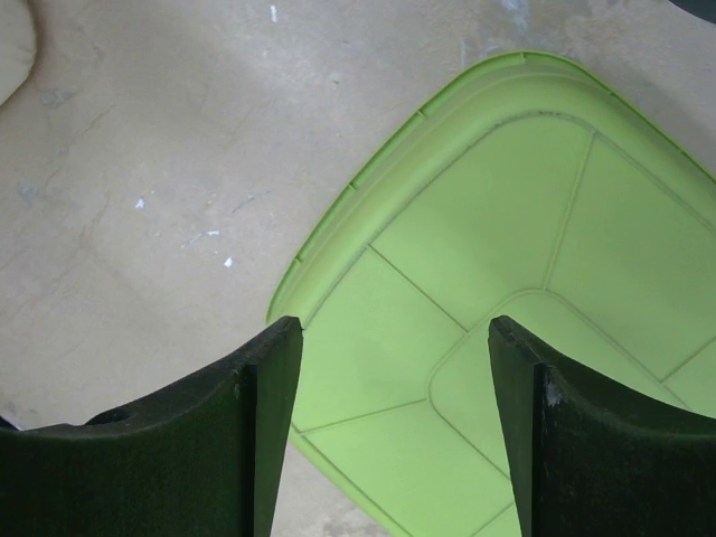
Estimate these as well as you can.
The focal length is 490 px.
The Euclidean distance from the surface at (360, 245) to the lime-green tub at (587, 281) measures 4.1 inches.
The actual distance between the surface at (329, 387) and the surface at (20, 374) is close to 11.3 inches.
Of the two, the lime-green tub at (587, 281) and the surface at (255, 100), the one nearest the camera is the lime-green tub at (587, 281).
The distance between the lens and the surface at (360, 245) is 8.9 inches.
The surface at (20, 374) sits 15.5 inches from the camera.
Between the surface at (120, 421) and the surface at (329, 387), the one lying at greater depth is the surface at (329, 387).
The surface at (299, 149) sits 12.0 inches from the camera.
